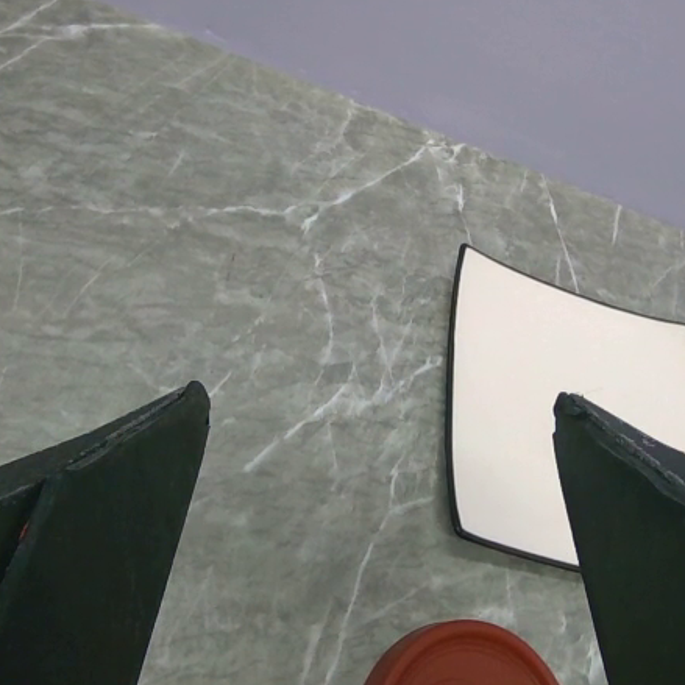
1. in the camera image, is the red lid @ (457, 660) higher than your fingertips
no
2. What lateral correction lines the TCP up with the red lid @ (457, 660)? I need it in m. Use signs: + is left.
-0.03
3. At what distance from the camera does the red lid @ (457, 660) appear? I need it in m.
0.30
